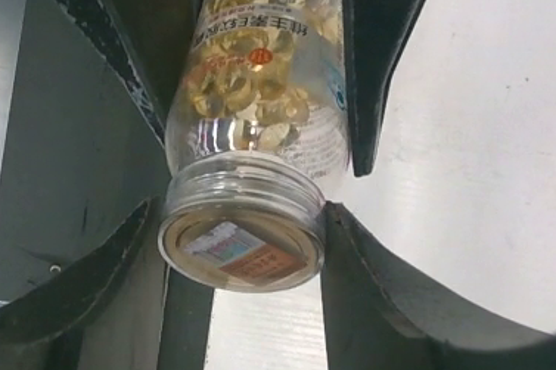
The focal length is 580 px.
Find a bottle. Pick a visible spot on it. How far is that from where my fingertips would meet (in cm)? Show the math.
Where the fingertips would meet: at (245, 217), depth ≈ 14.9 cm
Bottle: at (257, 148), depth ≈ 13.6 cm
Forward = object depth − fingertip depth = 13.6 − 14.9 = -1.3 cm
Right of the fingertips ≈ 0.3 cm
Down from the fingertips ≈ -1.8 cm
Straight-line distance = √(forward² + right² + down²) = √((-1.3)² + 0.3² + (-1.8)²) = 2.2 cm
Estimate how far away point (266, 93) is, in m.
0.141
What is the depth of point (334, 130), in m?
0.147
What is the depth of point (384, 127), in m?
0.380
